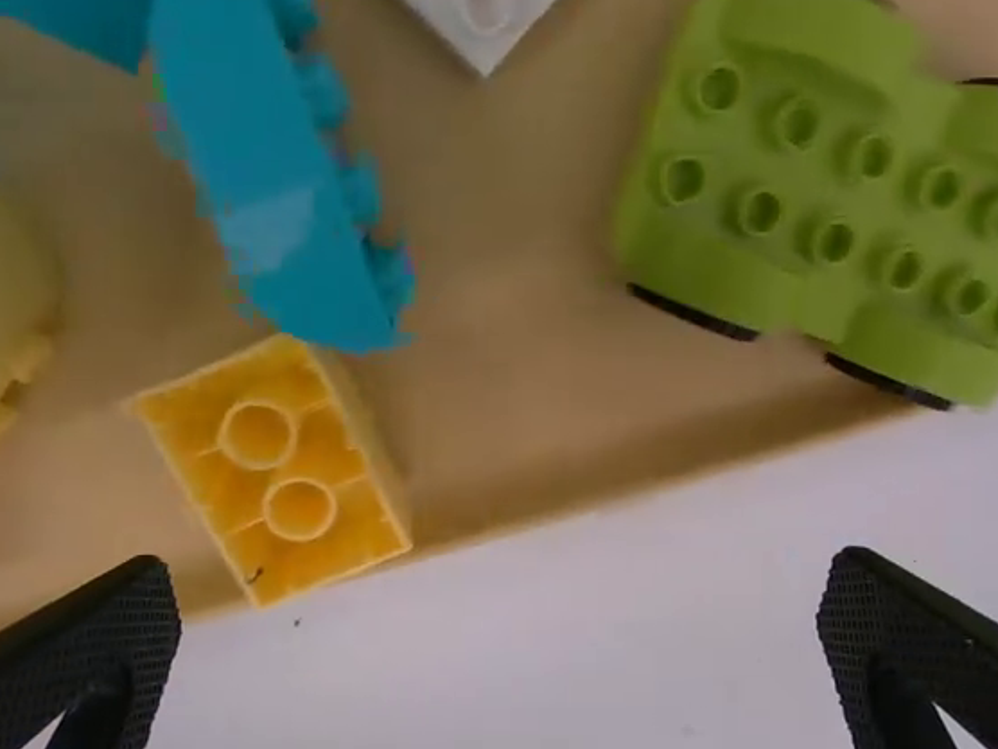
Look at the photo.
How much does the wrist need to advance for the fingertips to be even with the yellow two-stud brick seen at (284, 466)? Measure in cm. Digits only. 3.7
How far must the arm move sideways so the gripper is aligned with the yellow two-stud brick seen at (284, 466)? Measure in cm. 4.0 left
